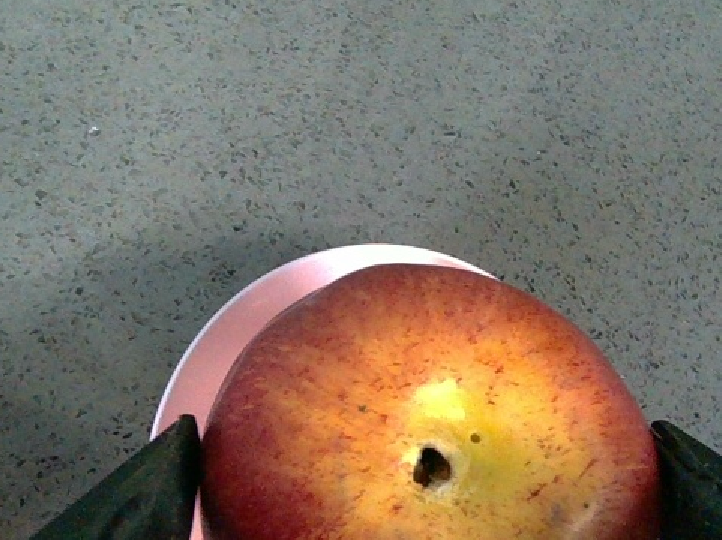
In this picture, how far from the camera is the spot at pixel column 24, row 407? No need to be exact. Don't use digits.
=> Sixteen centimetres.
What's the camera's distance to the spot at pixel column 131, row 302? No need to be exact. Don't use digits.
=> Eighteen centimetres.
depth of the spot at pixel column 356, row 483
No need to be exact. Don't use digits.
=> Eight centimetres.
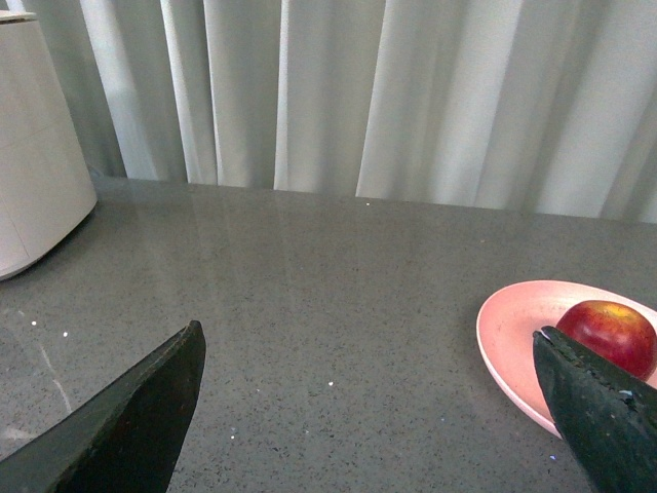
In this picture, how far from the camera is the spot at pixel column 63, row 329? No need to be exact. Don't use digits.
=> Forty-five centimetres.
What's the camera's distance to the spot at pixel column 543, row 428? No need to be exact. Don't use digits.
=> Thirty-four centimetres.
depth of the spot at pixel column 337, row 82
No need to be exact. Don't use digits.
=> Sixty-five centimetres.
